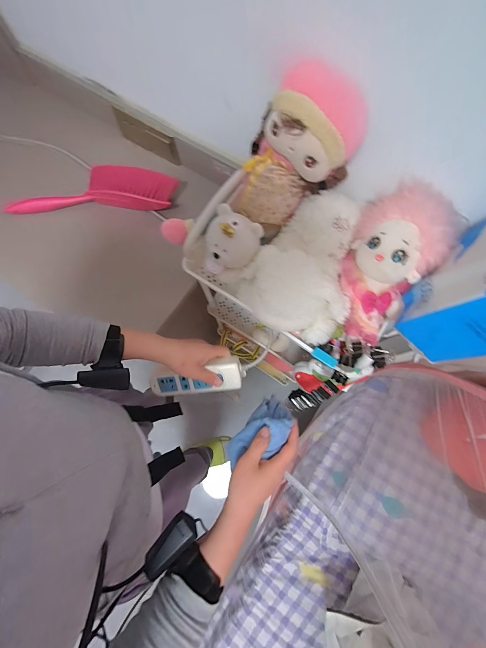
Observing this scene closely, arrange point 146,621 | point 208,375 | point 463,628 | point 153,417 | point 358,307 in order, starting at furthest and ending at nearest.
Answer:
point 463,628 → point 153,417 → point 208,375 → point 358,307 → point 146,621

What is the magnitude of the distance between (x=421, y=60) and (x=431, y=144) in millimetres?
207

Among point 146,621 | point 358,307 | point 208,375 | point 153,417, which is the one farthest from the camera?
point 153,417

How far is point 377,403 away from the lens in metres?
0.768

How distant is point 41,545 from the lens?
0.194 meters

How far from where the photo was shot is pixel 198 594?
1.029 ft

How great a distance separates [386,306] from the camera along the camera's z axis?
0.445 m

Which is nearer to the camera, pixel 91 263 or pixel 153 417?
pixel 153 417

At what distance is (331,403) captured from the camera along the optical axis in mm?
851

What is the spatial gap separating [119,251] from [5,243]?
26.5cm

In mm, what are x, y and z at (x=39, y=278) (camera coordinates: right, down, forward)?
(-528, -118, 736)

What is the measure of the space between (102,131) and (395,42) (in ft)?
2.240

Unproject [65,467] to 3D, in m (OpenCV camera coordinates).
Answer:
(-0.149, 0.121, 0.239)

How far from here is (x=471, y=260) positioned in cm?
34.7

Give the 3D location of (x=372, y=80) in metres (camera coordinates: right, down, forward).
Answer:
(0.258, -0.484, 0.563)

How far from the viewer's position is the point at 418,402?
28.27 inches

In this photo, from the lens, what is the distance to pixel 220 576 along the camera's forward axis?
325mm

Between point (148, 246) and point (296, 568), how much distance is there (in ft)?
2.916

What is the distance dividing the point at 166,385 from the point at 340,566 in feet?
2.075

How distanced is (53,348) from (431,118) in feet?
2.887

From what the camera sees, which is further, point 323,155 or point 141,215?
point 141,215

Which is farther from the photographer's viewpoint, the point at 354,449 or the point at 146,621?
the point at 354,449

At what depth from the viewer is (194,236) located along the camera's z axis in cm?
47.6
